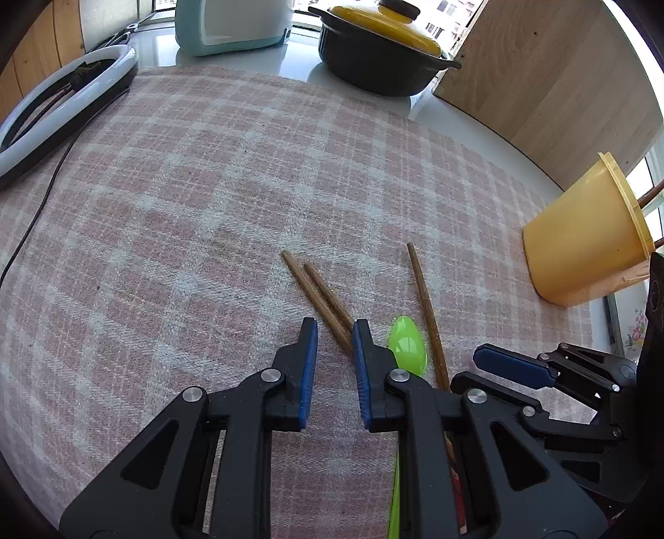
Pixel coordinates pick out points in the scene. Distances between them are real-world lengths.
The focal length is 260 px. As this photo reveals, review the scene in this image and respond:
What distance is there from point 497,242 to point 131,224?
0.948 ft

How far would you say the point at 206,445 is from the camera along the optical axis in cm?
5.4

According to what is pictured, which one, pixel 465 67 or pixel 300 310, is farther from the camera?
pixel 465 67

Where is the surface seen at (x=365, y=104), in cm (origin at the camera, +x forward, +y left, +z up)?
(22.9, -3.4, 16.4)

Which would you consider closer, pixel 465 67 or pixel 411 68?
pixel 411 68

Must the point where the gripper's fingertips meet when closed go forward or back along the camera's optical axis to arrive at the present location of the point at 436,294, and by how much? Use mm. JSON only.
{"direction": "forward", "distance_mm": 29}

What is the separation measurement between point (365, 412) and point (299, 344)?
0.04 m

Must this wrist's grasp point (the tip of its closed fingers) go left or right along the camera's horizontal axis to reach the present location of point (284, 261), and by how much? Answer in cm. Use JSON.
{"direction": "left", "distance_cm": 2.7}

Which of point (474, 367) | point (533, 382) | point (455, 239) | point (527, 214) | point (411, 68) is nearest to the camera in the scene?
point (533, 382)

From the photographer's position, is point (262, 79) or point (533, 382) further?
point (262, 79)

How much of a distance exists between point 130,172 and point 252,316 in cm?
13.6

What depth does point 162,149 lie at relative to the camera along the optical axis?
14.3cm

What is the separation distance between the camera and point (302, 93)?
208 millimetres

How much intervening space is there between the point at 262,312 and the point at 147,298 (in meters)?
0.07

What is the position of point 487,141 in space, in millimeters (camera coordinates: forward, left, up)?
(303, -233, 181)

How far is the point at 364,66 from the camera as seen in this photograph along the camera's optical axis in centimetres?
21.6

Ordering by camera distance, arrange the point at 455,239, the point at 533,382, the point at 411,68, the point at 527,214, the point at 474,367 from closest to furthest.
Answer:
1. the point at 533,382
2. the point at 474,367
3. the point at 455,239
4. the point at 411,68
5. the point at 527,214

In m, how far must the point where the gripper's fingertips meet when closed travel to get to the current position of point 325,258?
0.04

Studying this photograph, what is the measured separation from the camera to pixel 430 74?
0.22 m

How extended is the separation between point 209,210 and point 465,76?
1.291 feet

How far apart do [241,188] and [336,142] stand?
88mm

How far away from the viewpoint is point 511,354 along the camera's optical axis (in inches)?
4.78

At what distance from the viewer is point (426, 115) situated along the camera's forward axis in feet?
0.88

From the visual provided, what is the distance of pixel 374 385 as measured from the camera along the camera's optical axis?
75 millimetres

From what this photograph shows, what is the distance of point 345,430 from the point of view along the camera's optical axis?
111mm

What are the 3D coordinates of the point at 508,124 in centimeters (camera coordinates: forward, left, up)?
(31.7, -30.3, 23.7)

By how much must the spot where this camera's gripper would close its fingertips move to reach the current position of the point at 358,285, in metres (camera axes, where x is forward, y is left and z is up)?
(0.015, -0.015, 0.021)
